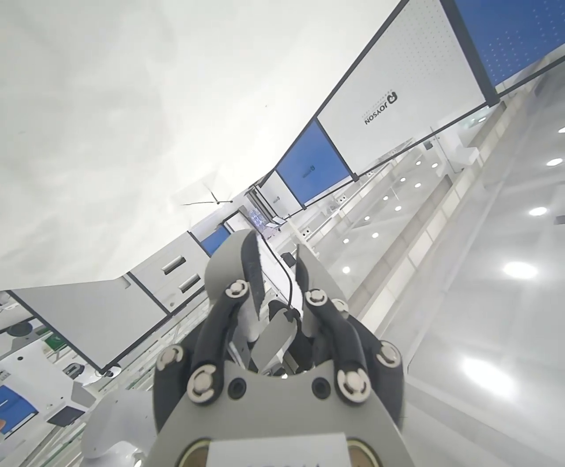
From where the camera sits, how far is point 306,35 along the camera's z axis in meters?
0.197

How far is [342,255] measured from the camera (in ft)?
16.669

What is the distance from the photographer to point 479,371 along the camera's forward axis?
2.454 meters

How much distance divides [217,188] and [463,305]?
161.21 inches

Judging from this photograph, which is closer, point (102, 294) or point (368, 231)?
point (102, 294)

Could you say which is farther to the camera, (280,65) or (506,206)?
(506,206)

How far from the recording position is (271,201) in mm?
3898

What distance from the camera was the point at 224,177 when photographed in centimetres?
44.3

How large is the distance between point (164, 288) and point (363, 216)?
17.846ft

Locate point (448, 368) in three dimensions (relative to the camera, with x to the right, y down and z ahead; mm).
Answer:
(2349, 1692, 2712)

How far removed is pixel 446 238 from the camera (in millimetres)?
3982

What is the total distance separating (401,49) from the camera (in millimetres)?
1514

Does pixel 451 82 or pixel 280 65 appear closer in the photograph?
pixel 280 65

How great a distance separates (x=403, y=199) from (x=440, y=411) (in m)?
4.296

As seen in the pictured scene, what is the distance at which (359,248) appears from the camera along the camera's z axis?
4.815 metres

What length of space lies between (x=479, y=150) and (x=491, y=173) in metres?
0.649

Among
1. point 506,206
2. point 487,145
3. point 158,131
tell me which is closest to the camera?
point 158,131

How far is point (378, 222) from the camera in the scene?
5.013 m

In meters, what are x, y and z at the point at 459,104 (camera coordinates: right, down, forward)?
(1.397, -1.101, 1.499)

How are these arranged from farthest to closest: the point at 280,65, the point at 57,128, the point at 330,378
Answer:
the point at 280,65, the point at 57,128, the point at 330,378

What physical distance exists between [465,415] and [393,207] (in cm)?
411.6

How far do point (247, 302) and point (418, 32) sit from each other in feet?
7.546

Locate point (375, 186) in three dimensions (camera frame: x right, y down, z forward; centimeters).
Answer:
(263.1, -163.9, 544.9)
